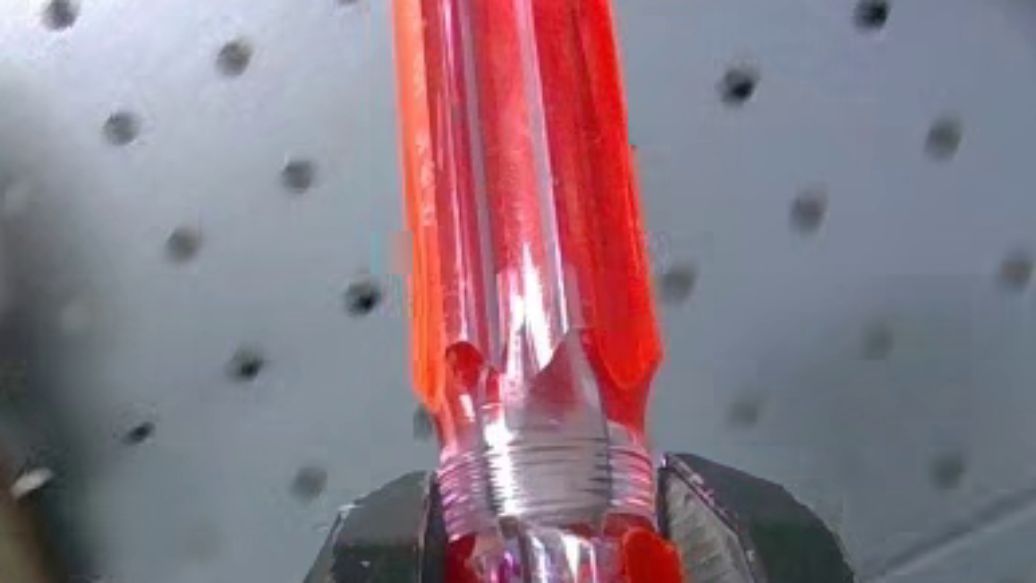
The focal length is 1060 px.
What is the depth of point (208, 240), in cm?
20.6
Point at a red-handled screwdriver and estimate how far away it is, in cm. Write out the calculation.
Pixel: (524, 159)
Edges: (441, 441), (641, 422)
Size in the image = sqrt((641 - 441)**2 + (441 - 422)**2) = 201 px
True size ~ 1.9 cm
Distance from the camera = focal length * true size / size in the image = 1060 * 1.9 / 201 = 10.0 cm
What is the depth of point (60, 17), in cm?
20.4
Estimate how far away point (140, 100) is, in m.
0.204
